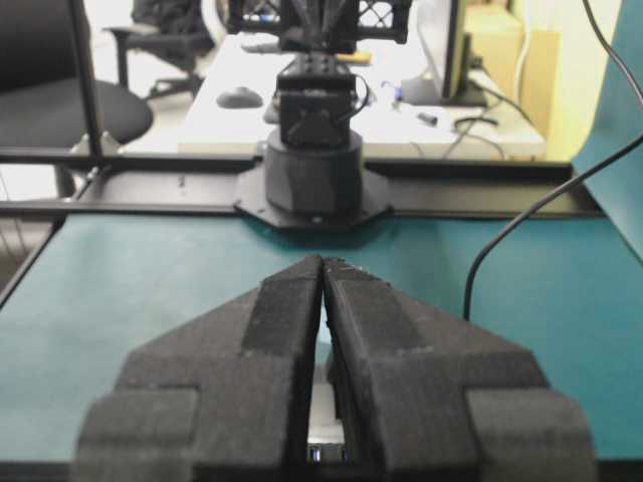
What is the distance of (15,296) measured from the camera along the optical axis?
0.608 metres

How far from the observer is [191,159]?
879 mm

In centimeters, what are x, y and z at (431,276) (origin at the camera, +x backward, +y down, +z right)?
(-65.6, 2.7, 11.4)

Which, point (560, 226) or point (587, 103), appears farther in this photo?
point (587, 103)

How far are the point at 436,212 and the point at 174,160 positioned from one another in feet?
1.173

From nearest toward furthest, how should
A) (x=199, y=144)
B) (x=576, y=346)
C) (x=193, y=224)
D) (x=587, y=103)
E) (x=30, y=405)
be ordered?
1. (x=30, y=405)
2. (x=576, y=346)
3. (x=193, y=224)
4. (x=199, y=144)
5. (x=587, y=103)

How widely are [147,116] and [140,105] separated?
34 millimetres

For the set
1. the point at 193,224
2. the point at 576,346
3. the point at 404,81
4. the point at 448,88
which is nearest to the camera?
the point at 576,346

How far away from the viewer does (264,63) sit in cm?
147.1

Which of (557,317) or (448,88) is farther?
(448,88)

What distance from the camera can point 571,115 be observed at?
1.820 meters

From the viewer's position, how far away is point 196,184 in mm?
842

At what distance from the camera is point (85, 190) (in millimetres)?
813

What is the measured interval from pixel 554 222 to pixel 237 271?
389 mm

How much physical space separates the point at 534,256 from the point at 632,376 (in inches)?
7.77

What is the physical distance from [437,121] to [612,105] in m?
0.418

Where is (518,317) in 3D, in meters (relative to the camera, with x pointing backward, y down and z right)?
(-0.608, 0.063, 0.187)

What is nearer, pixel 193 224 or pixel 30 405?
pixel 30 405

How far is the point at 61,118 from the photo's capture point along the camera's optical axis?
5.008 ft

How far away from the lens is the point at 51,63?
1.816 m

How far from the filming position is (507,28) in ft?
6.182

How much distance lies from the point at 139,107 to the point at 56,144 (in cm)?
28.4

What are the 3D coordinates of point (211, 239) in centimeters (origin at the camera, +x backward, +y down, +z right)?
(-71.5, -1.1, -11.7)
